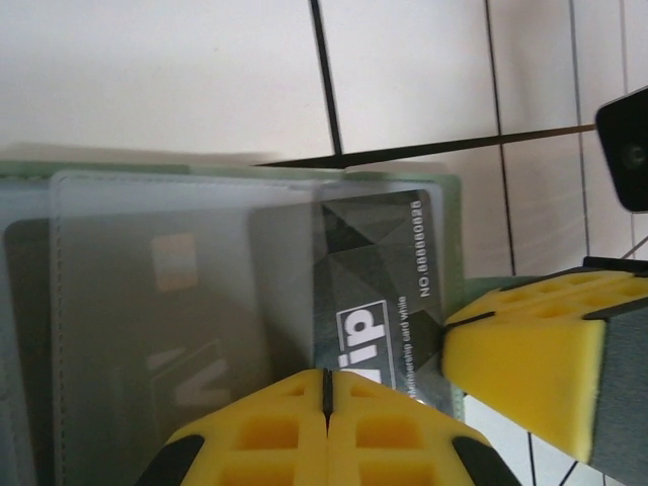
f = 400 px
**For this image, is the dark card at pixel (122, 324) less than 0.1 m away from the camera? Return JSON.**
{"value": true}

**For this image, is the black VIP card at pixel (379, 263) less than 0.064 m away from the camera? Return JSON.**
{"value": false}

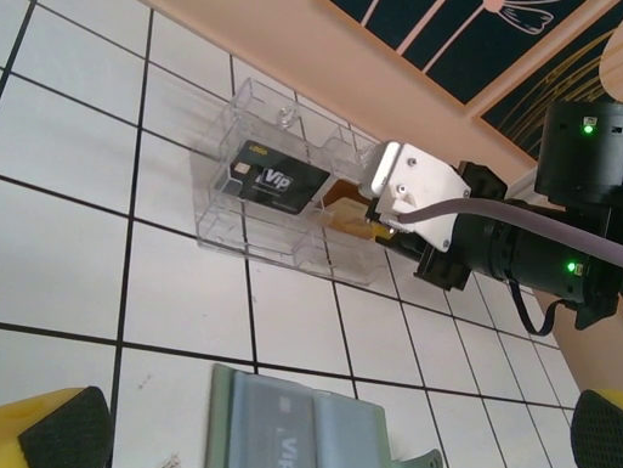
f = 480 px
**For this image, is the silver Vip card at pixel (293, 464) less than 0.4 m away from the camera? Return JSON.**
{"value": true}

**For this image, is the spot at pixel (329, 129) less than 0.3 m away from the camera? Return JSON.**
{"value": false}

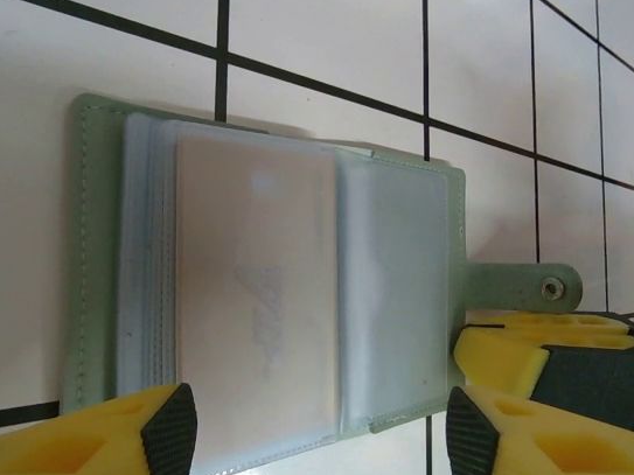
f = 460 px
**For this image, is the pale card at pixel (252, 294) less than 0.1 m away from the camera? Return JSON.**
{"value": false}

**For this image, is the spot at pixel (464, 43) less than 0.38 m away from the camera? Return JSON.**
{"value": true}

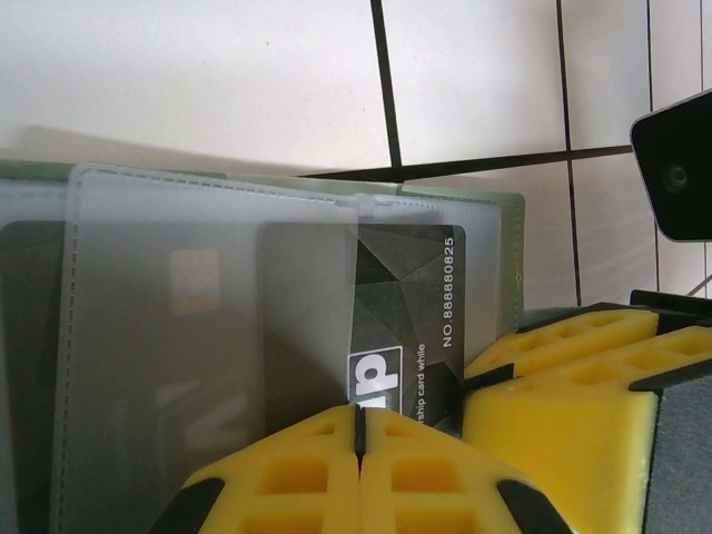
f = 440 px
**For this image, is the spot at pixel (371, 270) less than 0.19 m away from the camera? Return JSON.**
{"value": true}

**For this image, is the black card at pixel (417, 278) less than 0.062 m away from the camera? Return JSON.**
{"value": false}

